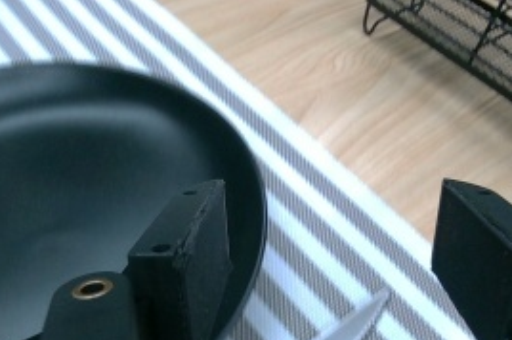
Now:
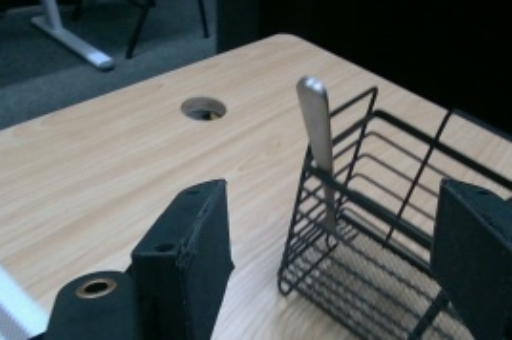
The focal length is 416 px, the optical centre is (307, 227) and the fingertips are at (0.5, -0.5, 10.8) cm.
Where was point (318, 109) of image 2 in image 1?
out of view
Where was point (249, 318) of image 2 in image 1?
[334, 43]
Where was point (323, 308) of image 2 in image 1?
[410, 27]
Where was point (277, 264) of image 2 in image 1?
[362, 14]
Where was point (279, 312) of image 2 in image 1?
[362, 44]
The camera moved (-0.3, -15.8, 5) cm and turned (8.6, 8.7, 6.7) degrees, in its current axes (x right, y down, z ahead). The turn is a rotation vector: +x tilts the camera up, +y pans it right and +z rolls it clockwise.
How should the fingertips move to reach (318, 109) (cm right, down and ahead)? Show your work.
In image 1: out of view, so can't triangulate
Estimated depth ~ 17.0 cm
Right of the camera = (x - centre x) * depth / focal length = (318 - 307) * 17.0 / 416 = 0.4 cm
Down from the camera = (y - centre y) * depth / focal length = (109 - 227) * 17.0 / 416 = -4.8 cm
Offset = (right, down, depth) - fingertips = (0.4, -4.8, 17.0) - (0.5, -0.5, 10.8) = (-0.1, -4.3, 6.2) cm
Between the fingers? no
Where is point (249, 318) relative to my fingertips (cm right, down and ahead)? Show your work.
In image 1: (334, 43)
Lens distortion: small
Corrected for the turn = (334, 43) rotated by (-8.6, -8.7, -6.7) degrees = (254, 115)
Parallax in y = 115 - 318 = -203 px
Pixels from centre = 115 - 227 = -112 px
Depth = (focal length * move down - pixels from centre * move ahead) / parallax = (416 * (-15.8) - (-112) * 5) / (-203) = (-6572.8 - (-560)) / (-203) = -6012.8 / (-203) = 29.6 cm
Right of the camera = (x - centre x) * depth / focal length = (249 - 307) * 29.6 / 416 = -4.1 cm
Down from the camera = (y - centre y) * depth / focal length = (318 - 227) * 29.6 / 416 = 6.5 cm
Offset = (right, down, depth) - fingertips = (-4.1, 6.5, 29.6) - (0.5, -0.5, 10.8) = (-4.6, 7.0, 18.8) cm
Between the fingers? no
